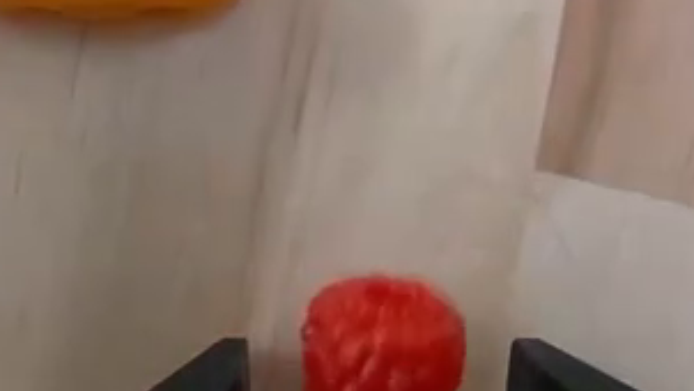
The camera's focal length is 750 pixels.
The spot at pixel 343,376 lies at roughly 0.097 meters from the camera.
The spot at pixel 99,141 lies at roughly 0.109 meters from the camera.
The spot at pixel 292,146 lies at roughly 0.117 meters from the camera.
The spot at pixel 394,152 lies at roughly 0.121 meters from the camera.
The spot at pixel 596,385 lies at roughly 0.088 meters from the camera.
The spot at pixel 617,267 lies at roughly 0.130 meters from the camera.
